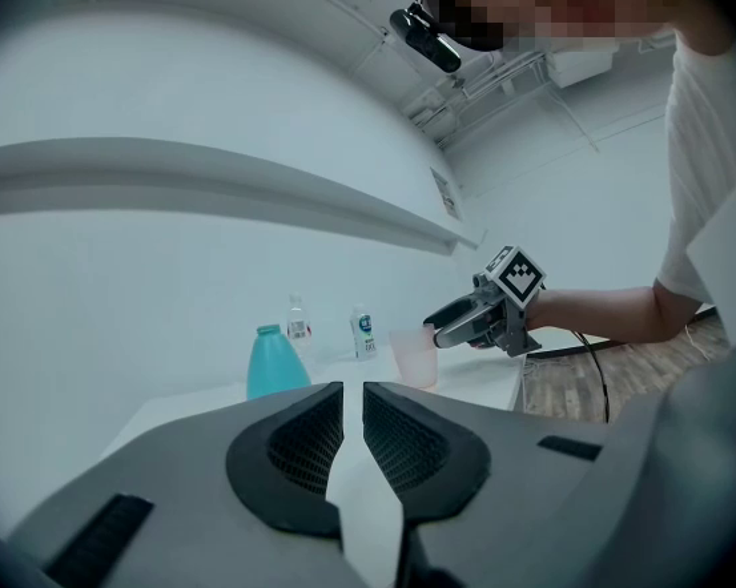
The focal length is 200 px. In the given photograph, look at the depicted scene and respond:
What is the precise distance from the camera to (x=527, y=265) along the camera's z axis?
0.245m

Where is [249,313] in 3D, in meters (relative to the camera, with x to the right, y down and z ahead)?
(-0.397, 0.068, 0.611)

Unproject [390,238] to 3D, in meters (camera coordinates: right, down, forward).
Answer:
(0.148, -0.355, 1.263)

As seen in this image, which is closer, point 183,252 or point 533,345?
point 533,345

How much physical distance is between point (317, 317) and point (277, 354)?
0.613 meters

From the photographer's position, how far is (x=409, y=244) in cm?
140.6

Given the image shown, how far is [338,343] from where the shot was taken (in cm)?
83.6

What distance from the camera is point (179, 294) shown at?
1.519ft

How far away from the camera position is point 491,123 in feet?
6.536

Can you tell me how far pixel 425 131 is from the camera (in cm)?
215.1

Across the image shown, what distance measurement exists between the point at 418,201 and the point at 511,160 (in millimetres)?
1810

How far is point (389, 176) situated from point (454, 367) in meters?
1.196

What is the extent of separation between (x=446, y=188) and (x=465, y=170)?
73.3 cm

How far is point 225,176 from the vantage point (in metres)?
0.585

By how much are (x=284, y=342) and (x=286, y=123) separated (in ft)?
3.235

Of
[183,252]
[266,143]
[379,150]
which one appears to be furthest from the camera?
[379,150]

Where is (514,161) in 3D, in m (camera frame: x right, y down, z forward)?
(1.827, -1.600, 1.898)

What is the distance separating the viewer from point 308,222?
2.806 feet

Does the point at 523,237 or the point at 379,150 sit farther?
the point at 523,237

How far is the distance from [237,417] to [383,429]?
0.212ft

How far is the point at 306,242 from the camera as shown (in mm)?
829

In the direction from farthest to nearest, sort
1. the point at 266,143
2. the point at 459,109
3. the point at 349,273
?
1. the point at 459,109
2. the point at 349,273
3. the point at 266,143

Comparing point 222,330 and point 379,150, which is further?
point 379,150
